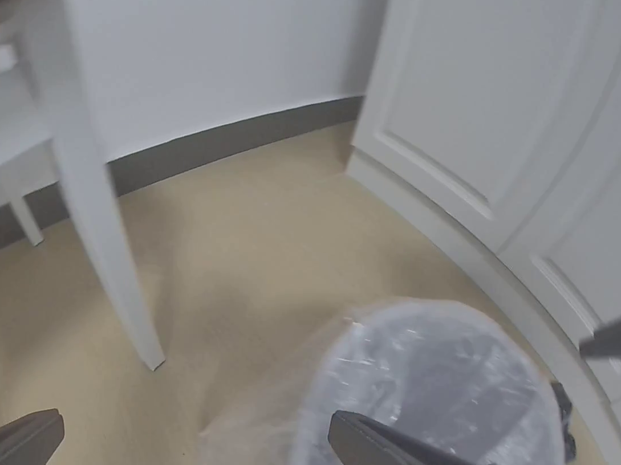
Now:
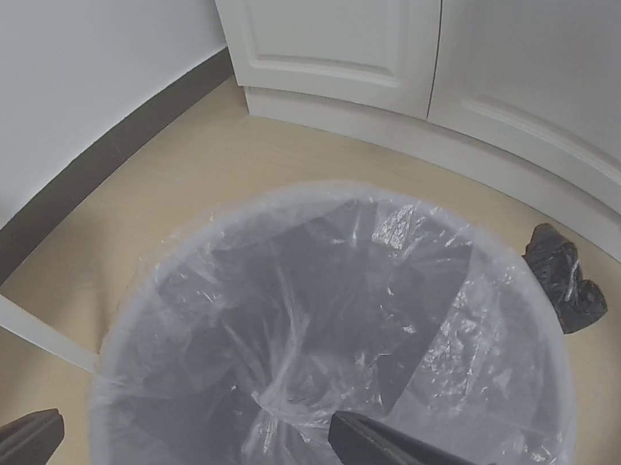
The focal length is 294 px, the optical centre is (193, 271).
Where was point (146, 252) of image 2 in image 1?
[223, 261]
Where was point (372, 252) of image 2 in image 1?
[481, 371]
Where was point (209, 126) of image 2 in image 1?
[305, 165]
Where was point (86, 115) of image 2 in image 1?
[207, 103]
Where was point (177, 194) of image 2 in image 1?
[264, 217]
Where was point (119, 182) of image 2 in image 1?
[207, 178]
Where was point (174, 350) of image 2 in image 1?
[346, 400]
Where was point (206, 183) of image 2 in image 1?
[293, 220]
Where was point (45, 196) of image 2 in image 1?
[135, 160]
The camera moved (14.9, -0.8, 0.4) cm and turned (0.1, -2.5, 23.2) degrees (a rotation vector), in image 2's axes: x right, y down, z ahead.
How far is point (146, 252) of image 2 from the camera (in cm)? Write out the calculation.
In image 1: (223, 261)
Lens distortion: small
Without the rotation = (223, 261) rotated by (-0.1, 2.5, -23.2) degrees = (229, 248)
Shift in x = 229 − 146 = 83 px
Pixels from centre = 229 − 193 = 36 px
Depth = (focal length × move right − pixels from centre × move ahead) / shift = (294 × 14.9 − 36 × 0.4) / 83 = (4380.6 − 14.4) / 83 = 4366.2 / 83 = 52.6 cm
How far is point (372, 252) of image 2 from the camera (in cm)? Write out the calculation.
In image 1: (481, 371)
Lens distortion: too large to triangulate
Estimated depth ≈ 15.8 cm
